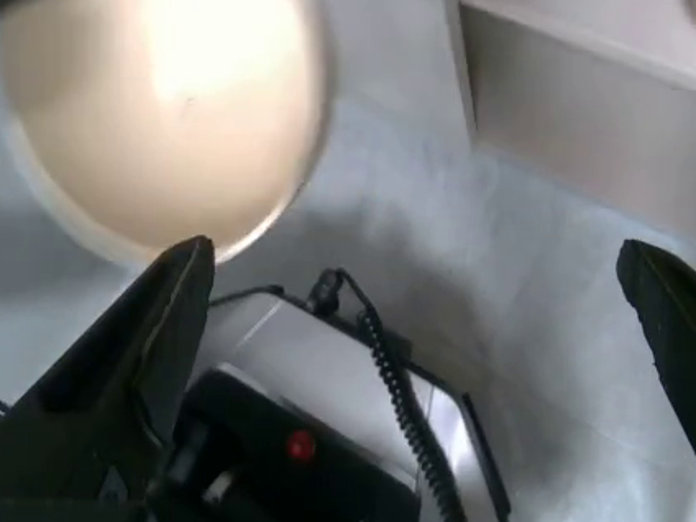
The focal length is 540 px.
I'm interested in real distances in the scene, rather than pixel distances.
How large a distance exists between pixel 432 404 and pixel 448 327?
23.9 cm

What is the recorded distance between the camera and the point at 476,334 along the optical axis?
0.718m

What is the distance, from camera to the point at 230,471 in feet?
2.094

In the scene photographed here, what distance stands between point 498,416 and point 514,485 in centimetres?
8.9

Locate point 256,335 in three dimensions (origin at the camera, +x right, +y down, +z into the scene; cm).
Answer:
(-10.1, 8.3, 60.1)

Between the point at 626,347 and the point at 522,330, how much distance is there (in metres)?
0.130

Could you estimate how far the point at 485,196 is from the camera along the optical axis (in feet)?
2.426

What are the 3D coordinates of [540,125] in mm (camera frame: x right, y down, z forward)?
(221, -156, 602)

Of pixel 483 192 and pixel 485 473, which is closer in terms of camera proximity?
pixel 485 473

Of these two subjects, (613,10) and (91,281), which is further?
(91,281)

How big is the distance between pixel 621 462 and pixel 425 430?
12.58 inches

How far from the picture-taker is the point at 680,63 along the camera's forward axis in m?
0.321

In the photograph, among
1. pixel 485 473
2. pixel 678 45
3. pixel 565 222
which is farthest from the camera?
pixel 565 222

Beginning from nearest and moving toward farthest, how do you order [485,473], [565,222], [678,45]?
[678,45]
[485,473]
[565,222]

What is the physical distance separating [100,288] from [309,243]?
0.318 m

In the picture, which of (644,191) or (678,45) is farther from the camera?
(644,191)

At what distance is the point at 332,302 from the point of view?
58.7 cm

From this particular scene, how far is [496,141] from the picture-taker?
617 millimetres

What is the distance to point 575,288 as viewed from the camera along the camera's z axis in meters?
0.689

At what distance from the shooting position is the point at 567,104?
595mm

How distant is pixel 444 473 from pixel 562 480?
0.266m

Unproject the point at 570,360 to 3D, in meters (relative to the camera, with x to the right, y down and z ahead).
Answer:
(0.289, 0.129, 0.678)

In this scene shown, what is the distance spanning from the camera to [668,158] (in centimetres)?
55.8
